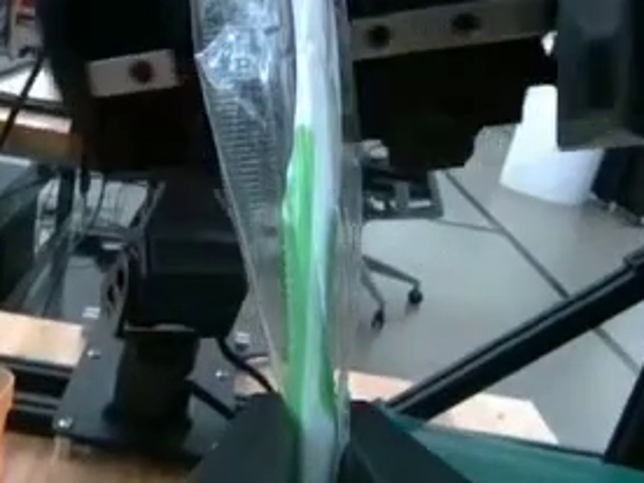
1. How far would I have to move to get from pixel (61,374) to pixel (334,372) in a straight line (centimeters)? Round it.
53
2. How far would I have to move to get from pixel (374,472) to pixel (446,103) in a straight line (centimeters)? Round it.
14
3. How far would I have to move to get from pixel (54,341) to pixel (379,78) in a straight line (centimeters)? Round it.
53
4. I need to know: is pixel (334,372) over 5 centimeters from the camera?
yes
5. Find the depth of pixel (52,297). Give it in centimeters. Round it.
237
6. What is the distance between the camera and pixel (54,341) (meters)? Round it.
0.65
